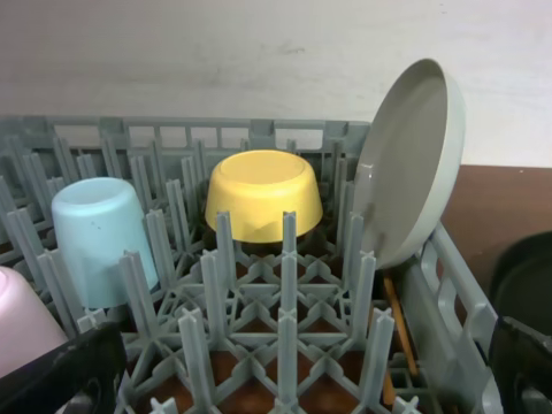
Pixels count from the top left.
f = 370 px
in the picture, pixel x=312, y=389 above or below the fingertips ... below
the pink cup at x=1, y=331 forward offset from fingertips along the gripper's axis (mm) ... 62
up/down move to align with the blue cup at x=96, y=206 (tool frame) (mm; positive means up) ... -41
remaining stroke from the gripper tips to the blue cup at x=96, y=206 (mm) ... 162
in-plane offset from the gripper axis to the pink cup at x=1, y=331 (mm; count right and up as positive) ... -147, -59
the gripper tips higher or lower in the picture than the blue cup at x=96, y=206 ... lower
